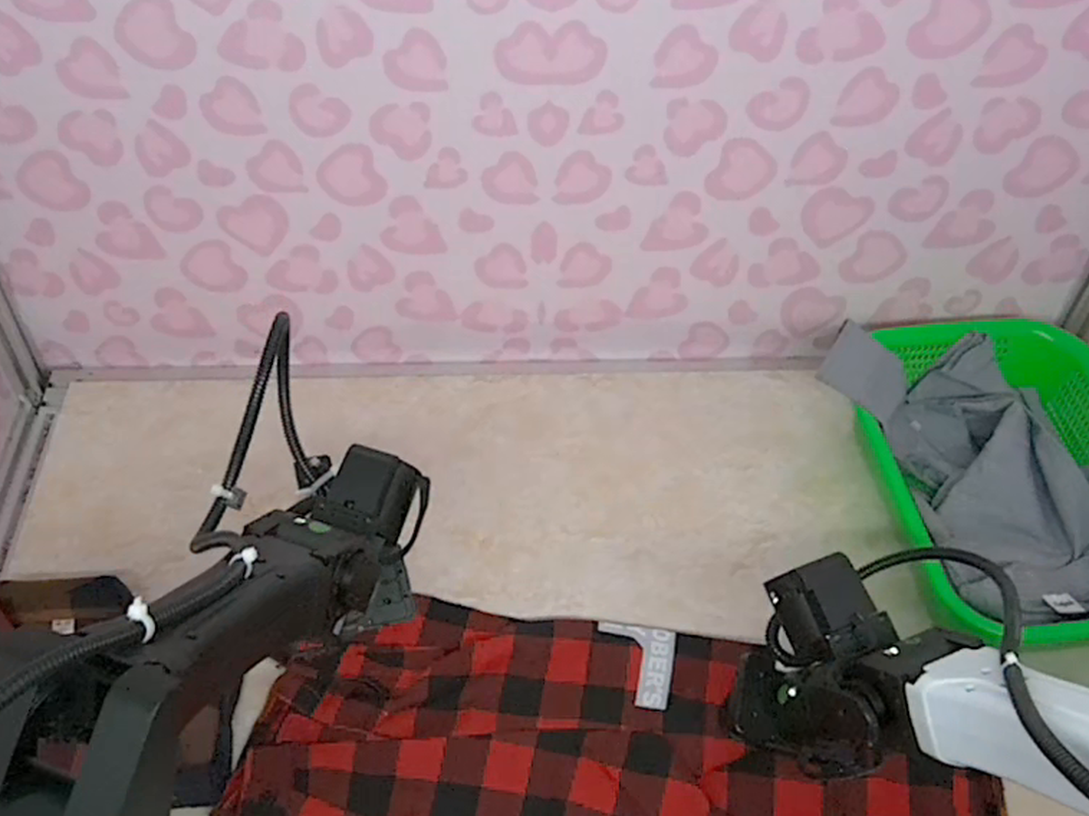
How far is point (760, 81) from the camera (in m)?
0.996
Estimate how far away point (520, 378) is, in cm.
122.1
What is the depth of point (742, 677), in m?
0.839
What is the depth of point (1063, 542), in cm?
103.2
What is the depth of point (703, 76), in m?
0.996
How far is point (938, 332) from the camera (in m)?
1.132
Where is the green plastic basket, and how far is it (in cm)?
(1040, 359), 113.4 cm
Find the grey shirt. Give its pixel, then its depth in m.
(1029, 530), 1.038 m
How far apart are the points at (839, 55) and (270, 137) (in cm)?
53.8
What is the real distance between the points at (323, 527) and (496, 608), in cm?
36.0
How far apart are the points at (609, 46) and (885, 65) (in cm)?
25.5
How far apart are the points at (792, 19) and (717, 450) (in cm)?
43.9
